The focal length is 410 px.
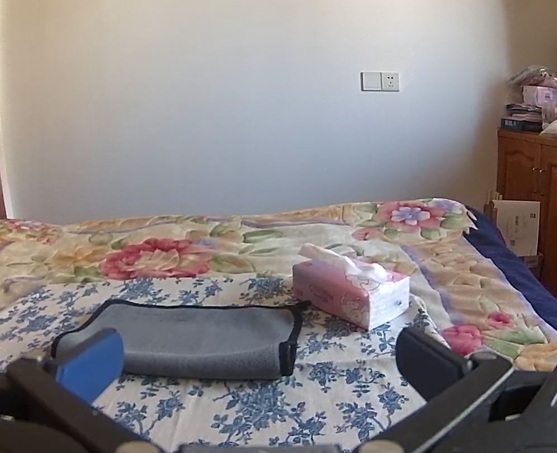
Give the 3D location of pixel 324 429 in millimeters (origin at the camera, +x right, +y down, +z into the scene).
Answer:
(43, 186, 346)

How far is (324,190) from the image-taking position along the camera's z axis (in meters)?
1.87

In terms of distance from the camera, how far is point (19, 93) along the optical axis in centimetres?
177.5

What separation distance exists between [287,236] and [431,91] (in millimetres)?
1179

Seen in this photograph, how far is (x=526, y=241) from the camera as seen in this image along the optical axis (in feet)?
4.82

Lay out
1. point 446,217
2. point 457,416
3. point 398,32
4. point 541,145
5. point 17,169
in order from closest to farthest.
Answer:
1. point 457,416
2. point 446,217
3. point 541,145
4. point 398,32
5. point 17,169

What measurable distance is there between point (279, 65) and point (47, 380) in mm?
1818

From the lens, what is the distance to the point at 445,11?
1.62 m

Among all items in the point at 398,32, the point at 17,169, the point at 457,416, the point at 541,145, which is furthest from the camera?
the point at 17,169

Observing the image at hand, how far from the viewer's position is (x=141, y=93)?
177.7 cm

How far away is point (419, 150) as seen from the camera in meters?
1.80

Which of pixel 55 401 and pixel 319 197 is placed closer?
pixel 55 401

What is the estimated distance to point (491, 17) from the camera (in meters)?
1.60

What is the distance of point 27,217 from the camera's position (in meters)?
1.96

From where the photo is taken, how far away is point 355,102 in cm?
176.0

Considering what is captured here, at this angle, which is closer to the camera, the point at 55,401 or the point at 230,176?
the point at 55,401

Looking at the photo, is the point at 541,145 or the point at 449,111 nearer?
the point at 541,145

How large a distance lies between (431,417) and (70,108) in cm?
211.8

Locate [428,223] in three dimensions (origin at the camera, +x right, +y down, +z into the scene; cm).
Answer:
(38.2, -0.9, 100.7)

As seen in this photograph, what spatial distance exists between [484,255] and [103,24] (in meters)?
1.85

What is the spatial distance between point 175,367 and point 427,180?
166.3 cm

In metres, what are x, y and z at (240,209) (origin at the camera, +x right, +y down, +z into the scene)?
(-0.174, -0.079, 1.910)

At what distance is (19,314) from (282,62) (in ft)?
4.94
